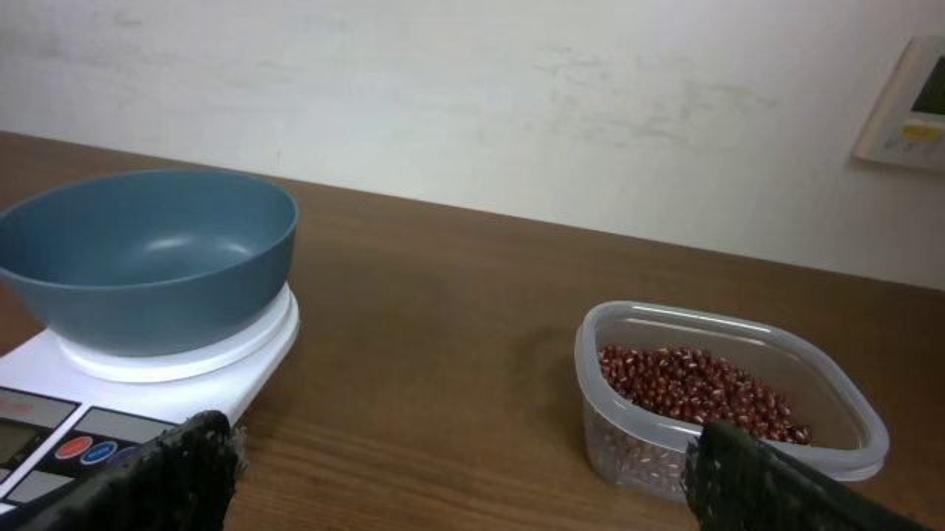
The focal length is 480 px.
If the right half of the photo were blacked out, could you still see the bowl seen at (x=145, y=252)?
=> yes
Suppose the image were accidentally flipped left-to-right. On which side of centre would the white scale seen at (x=90, y=403) then be, left or right?
=> right
